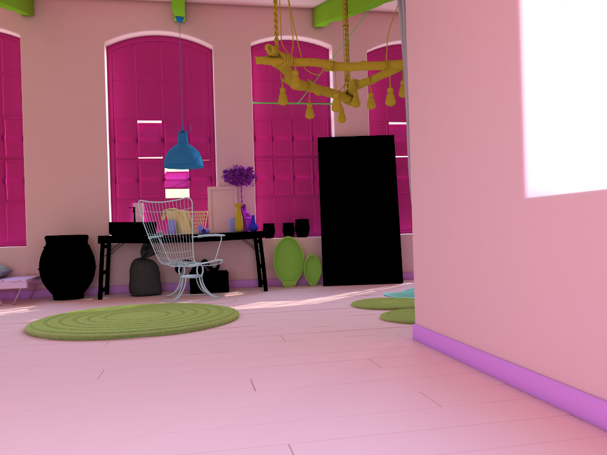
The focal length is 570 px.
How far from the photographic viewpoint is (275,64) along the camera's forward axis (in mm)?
5324

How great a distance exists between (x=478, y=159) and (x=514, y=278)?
70 cm

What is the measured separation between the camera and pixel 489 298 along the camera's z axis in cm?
305

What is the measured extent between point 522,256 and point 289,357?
160 centimetres

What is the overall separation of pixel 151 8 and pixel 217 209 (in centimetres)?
300

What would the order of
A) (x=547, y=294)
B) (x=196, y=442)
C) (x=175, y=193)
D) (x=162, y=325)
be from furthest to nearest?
(x=175, y=193) → (x=162, y=325) → (x=547, y=294) → (x=196, y=442)

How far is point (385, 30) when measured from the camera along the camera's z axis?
8.81 meters

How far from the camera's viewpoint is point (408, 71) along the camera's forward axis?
4.07 m

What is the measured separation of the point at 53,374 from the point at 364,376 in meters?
1.82

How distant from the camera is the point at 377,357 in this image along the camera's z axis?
140 inches

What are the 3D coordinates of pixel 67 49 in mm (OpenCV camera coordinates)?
(-3259, -2453, 7908)

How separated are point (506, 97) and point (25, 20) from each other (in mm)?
7243

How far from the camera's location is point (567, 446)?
2042mm

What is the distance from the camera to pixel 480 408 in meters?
2.50

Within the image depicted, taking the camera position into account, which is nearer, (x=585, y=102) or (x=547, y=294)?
(x=547, y=294)

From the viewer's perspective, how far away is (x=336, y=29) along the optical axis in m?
8.66

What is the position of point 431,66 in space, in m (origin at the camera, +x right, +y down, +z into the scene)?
(0.82, -1.04, 3.70)

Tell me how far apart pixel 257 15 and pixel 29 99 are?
3405 millimetres

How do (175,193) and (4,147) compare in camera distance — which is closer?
(4,147)

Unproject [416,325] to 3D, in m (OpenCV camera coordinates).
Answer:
(0.80, 0.70, 4.04)

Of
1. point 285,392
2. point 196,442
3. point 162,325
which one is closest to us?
point 196,442

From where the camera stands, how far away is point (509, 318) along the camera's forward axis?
2.86 m

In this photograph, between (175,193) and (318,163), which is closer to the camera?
(318,163)
